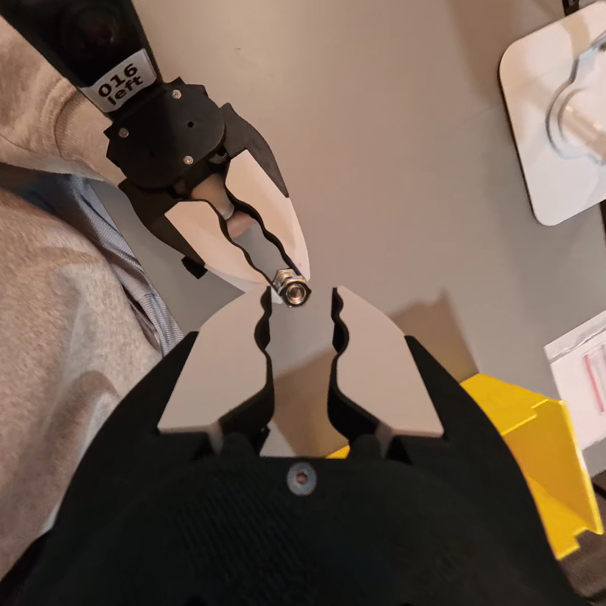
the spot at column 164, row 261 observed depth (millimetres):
291
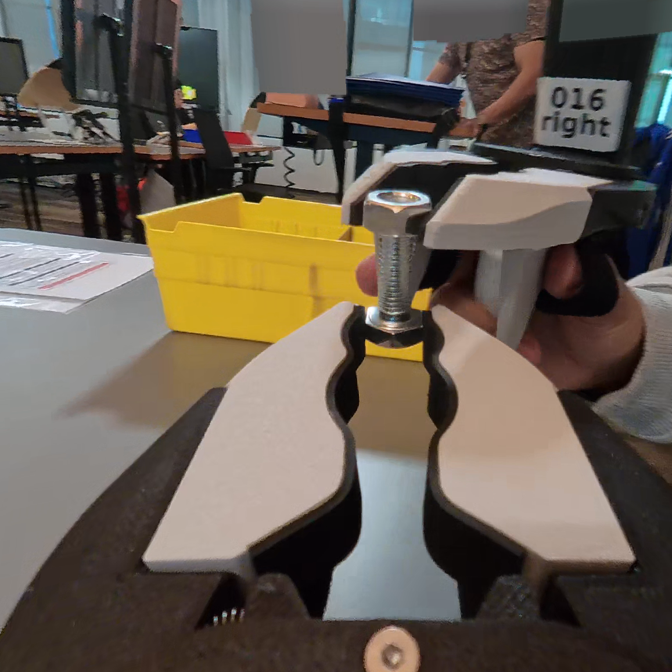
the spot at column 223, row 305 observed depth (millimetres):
428
